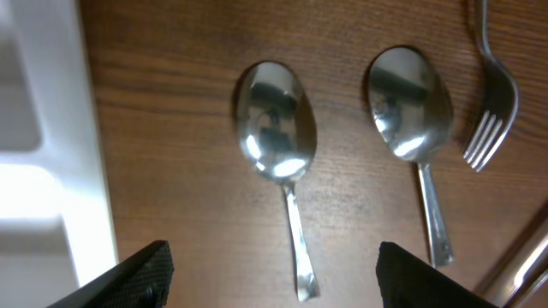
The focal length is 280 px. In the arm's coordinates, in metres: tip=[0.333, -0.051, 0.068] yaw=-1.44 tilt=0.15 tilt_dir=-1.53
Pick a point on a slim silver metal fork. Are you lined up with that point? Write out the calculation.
Slim silver metal fork: pixel (501, 99)
Spot straight below the gripper: (253, 160)
Gap right in the image: about 0.155 m
Gap up in the image: about 0.029 m
Image right, in the arm's axes = (cos(yaw), sin(yaw)) = (cos(-1.44), sin(-1.44)) = (0.130, -0.991)
Image up, in the arm's axes = (-sin(yaw), cos(yaw)) = (0.991, 0.130)
Move = gap right * image right + gap up * image up = 0.155 * (0.130, -0.991) + 0.029 * (0.991, 0.130) = (0.049, -0.150) m
Target = tip + move = (0.333, -0.051) + (0.049, -0.150) = (0.382, -0.201) m
Distance to move = sqrt(0.049^2 + (-0.150)^2) = 0.158 m
Lined up (within 0.02 m)? 0.158 >= 0.02, so no
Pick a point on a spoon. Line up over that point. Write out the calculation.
Spoon: pixel (409, 101)
Spot straight below the gripper: (253, 160)
Gap right in the image: about 0.092 m
Gap up in the image: about 0.030 m
Image right, in the arm's axes = (cos(yaw), sin(yaw)) = (cos(-1.44), sin(-1.44)) = (0.130, -0.991)
Image up, in the arm's axes = (-sin(yaw), cos(yaw)) = (0.991, 0.130)
Move = gap right * image right + gap up * image up = 0.092 * (0.130, -0.991) + 0.030 * (0.991, 0.130) = (0.042, -0.087) m
Target = tip + move = (0.333, -0.051) + (0.042, -0.087) = (0.375, -0.138) m
Distance to move = sqrt(0.042^2 + (-0.087)^2) = 0.097 m
Lined up before the move (within 0.02 m)? 0.097 >= 0.02, so no
